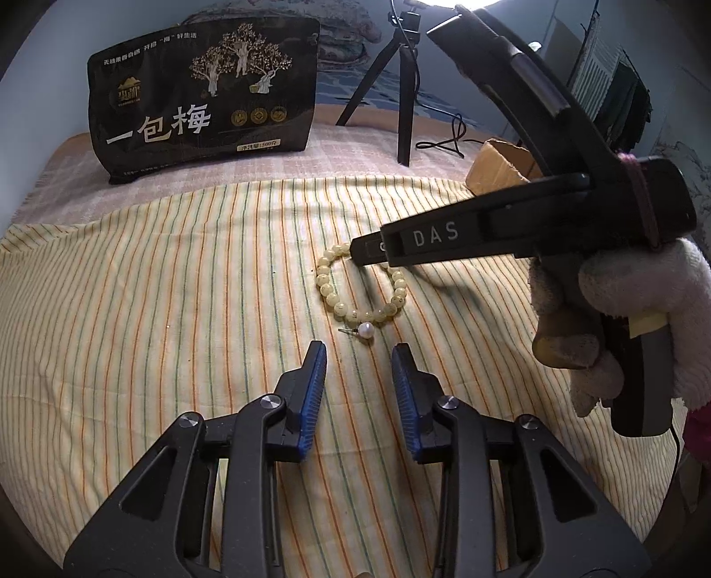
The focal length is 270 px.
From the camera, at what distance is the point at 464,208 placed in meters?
0.083

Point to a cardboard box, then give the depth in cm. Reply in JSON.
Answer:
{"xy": [499, 166], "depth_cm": 23.1}

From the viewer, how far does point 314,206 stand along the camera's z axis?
205 mm

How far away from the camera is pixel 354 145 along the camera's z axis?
308 millimetres

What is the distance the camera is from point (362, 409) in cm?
12.1

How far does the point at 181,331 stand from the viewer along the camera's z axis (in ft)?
0.407

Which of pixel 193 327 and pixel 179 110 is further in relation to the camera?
pixel 179 110

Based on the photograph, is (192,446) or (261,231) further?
(261,231)

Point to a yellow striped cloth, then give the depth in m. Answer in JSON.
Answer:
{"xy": [155, 334], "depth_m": 0.118}

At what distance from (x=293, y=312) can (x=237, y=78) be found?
0.224 meters

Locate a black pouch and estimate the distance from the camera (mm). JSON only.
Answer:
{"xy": [202, 95], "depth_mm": 182}

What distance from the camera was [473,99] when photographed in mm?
1507

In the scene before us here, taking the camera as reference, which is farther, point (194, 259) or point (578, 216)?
point (194, 259)

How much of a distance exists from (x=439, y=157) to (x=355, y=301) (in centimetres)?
28.4

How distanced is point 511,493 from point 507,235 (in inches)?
3.13

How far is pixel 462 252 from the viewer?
0.089m

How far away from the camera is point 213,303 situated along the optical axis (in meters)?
0.139

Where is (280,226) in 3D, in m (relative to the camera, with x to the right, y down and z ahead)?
(-0.053, -0.038, 0.185)

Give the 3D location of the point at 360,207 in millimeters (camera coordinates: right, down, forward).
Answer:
(4, -59, 215)

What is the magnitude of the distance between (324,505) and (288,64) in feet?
1.078

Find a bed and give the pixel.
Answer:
[66,160]
